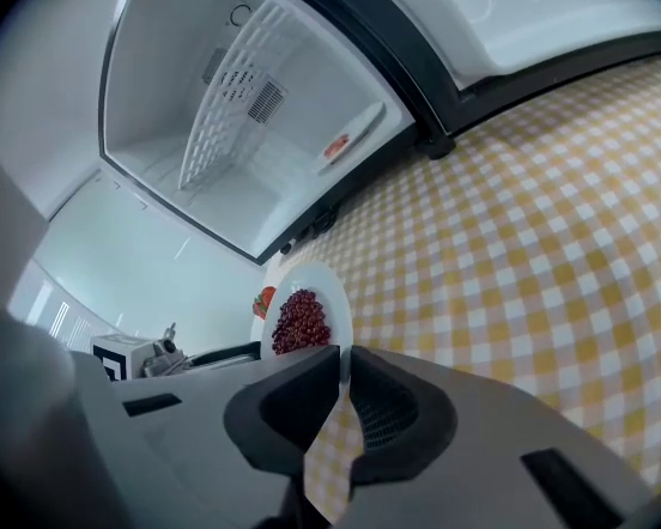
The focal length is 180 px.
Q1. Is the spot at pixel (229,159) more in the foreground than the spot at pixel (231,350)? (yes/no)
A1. No.

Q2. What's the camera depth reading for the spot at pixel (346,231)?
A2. 253 mm.

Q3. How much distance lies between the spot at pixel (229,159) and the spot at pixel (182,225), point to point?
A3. 1393 mm.

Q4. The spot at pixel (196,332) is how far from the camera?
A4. 1199 mm.

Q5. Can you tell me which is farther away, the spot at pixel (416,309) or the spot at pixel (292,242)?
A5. The spot at pixel (292,242).

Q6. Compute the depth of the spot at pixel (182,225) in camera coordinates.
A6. 1343 mm.

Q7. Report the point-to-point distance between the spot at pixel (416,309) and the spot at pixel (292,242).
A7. 343 mm.

